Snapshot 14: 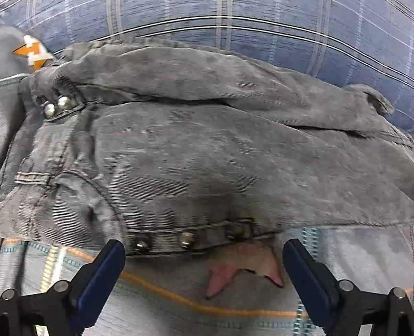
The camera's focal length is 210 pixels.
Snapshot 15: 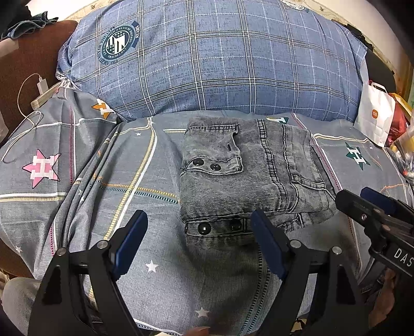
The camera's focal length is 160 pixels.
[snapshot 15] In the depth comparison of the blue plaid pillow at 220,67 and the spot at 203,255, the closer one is the spot at 203,255.
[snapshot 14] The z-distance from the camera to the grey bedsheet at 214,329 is 11.9 centimeters.
